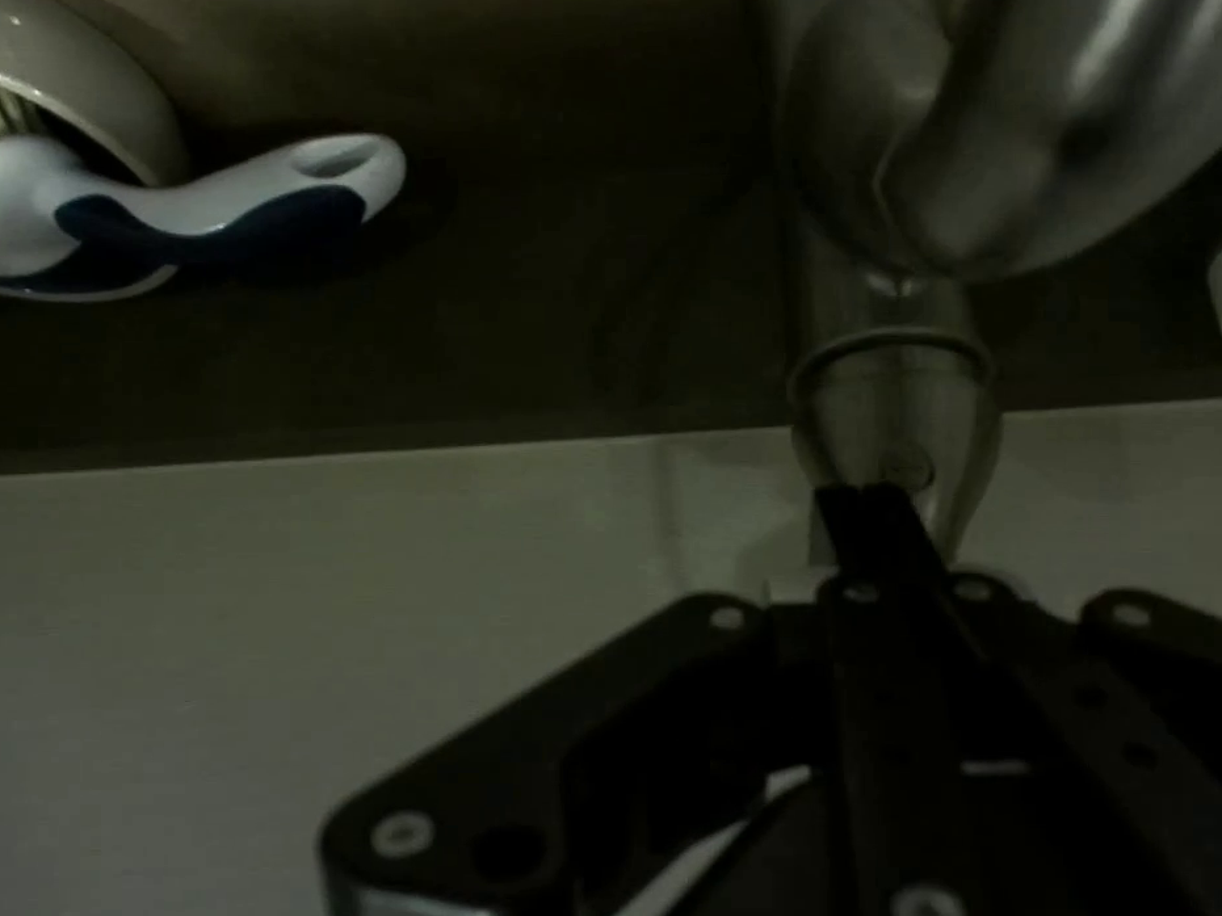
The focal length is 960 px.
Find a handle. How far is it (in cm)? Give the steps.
Location: (289, 200)
Edges: (219, 172), (231, 262)
Apparent span = sqrt((231 - 219)^2 + (262 - 172)^2) = 91 px
Physical span: about 2.8 cm
Distance = focal length * physical span / apparent span = 960 * 2.8 / 91 = 29.5 cm
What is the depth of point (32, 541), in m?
0.365
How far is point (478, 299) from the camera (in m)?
0.368
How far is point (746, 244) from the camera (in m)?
0.362
